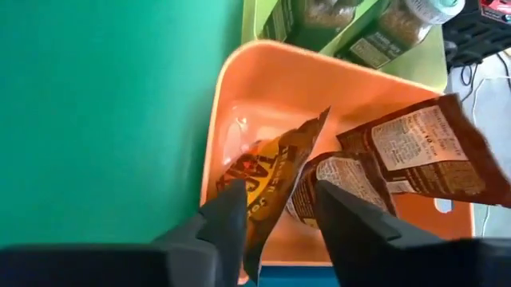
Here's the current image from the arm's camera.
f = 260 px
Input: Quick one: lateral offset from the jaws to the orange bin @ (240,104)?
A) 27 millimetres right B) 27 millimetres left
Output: B)
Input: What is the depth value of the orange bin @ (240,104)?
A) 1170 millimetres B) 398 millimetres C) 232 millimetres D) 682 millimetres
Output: C)
